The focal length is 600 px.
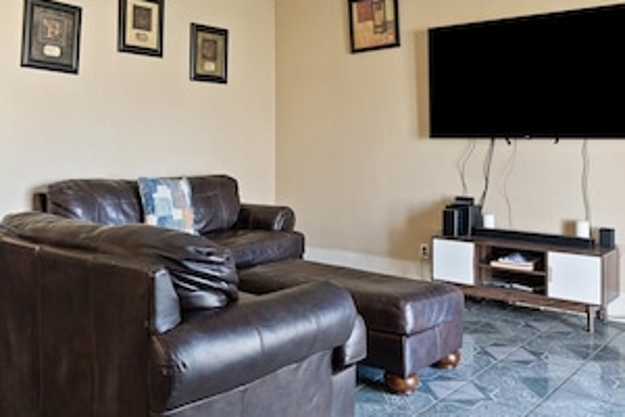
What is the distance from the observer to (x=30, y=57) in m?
3.82

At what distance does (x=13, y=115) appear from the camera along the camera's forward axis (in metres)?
3.78

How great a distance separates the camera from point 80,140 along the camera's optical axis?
423 cm

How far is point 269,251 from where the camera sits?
435 cm

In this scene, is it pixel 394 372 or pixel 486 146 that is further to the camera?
pixel 486 146

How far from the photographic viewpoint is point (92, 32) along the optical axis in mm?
4203

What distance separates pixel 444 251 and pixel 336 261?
1.36m

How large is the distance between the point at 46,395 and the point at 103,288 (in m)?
0.53

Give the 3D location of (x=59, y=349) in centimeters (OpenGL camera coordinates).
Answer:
(-82, -45, -191)

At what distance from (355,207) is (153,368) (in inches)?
156

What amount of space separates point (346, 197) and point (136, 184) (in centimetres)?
202

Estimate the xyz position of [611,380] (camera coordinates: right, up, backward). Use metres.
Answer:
(1.46, -0.83, -3.30)

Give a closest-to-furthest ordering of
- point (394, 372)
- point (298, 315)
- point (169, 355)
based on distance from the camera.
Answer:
point (169, 355) < point (298, 315) < point (394, 372)

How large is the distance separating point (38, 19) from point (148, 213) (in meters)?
1.56

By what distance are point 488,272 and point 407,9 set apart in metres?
2.20

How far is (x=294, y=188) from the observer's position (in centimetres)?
588

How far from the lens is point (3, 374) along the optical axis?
7.06 ft

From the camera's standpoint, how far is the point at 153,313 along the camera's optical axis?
64.3 inches

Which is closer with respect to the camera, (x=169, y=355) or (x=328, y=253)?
(x=169, y=355)

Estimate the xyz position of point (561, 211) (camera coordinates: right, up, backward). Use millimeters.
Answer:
(1708, 7, -4445)

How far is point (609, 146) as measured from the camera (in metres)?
4.21

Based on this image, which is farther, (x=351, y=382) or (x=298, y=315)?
(x=351, y=382)

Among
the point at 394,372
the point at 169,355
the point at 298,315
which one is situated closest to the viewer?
the point at 169,355
